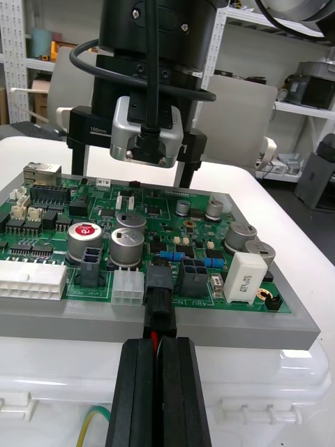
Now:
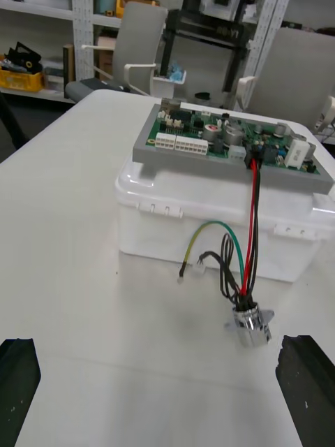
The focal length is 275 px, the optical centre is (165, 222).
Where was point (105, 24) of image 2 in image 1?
[40, 68]
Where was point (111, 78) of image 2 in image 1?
[46, 121]
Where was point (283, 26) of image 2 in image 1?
[215, 73]
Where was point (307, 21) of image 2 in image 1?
[236, 70]
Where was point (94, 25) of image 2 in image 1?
[28, 69]
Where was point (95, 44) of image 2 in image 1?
[29, 87]
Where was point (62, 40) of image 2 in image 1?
out of view
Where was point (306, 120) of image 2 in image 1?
[247, 159]
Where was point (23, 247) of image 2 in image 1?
out of view
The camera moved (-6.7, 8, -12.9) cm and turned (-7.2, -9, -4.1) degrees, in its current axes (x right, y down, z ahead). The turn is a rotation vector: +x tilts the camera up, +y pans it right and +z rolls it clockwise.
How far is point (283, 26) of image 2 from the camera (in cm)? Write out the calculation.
In image 1: (215, 73)
Lens distortion: too large to triangulate
Estimated depth ≈ 220.1 cm
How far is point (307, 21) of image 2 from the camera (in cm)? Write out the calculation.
In image 1: (236, 70)
Lens distortion: too large to triangulate
Estimated depth ≈ 235.9 cm
